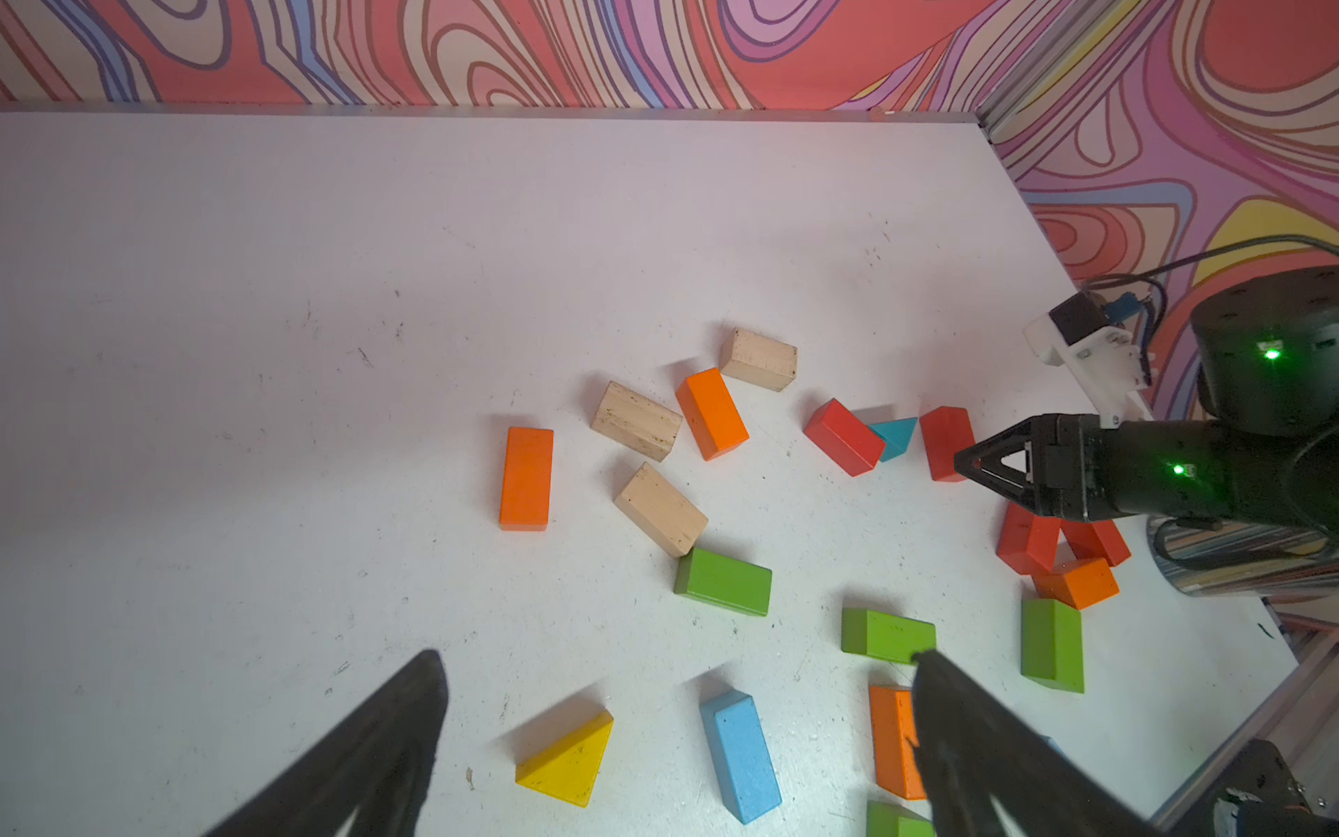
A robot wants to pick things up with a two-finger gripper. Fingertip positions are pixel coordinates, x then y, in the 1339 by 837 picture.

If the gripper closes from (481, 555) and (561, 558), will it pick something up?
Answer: No

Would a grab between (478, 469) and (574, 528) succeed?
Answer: Yes

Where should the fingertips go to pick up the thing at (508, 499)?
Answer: [[489, 483], [565, 486]]

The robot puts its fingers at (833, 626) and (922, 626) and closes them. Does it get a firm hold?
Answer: Yes

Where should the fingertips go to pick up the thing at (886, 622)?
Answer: [[879, 678], [880, 601]]

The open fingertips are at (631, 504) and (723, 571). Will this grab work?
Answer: No

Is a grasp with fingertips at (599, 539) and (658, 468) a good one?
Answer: No

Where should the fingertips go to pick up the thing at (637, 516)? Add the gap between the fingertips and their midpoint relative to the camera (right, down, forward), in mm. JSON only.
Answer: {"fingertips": [[656, 598], [710, 515]], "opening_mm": 68, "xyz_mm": [9, 96, 335]}

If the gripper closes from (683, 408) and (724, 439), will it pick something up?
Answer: No

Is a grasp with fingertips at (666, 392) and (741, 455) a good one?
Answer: Yes

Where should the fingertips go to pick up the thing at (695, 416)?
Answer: [[693, 369], [734, 466]]

